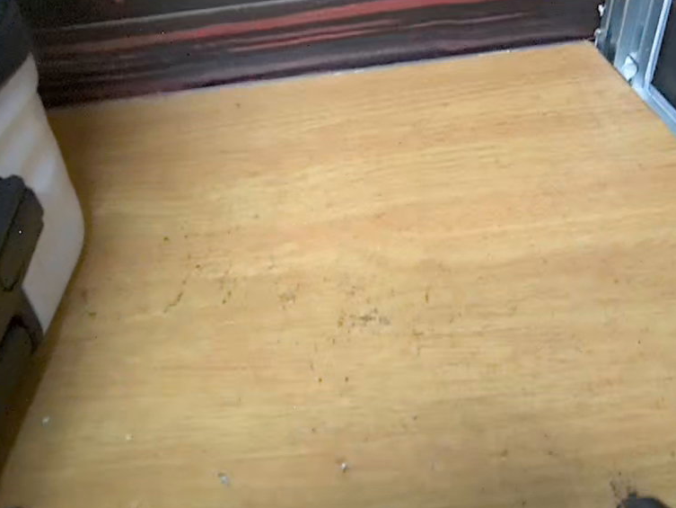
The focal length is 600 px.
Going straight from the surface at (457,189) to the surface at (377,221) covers 0.05 meters.
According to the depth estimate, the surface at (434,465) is 0.23 meters from the camera.
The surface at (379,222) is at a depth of 0.33 meters.
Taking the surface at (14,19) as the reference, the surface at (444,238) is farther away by 0.07 meters.
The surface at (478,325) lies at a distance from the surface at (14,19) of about 0.23 meters.
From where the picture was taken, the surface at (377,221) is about 0.33 meters away.
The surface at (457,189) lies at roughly 0.34 meters from the camera.
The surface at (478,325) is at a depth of 0.27 meters.
